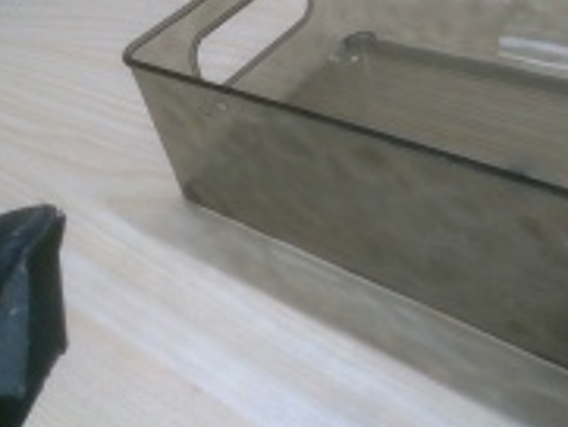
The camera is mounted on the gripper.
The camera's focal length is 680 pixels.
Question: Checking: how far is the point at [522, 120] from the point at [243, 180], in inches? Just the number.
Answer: 5.2

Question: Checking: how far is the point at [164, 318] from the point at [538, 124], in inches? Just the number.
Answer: 7.1

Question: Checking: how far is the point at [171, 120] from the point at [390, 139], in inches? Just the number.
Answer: 4.1

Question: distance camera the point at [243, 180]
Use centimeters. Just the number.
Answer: 26.3

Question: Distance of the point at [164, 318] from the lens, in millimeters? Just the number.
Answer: 265

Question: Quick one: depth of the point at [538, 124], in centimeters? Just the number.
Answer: 30.3

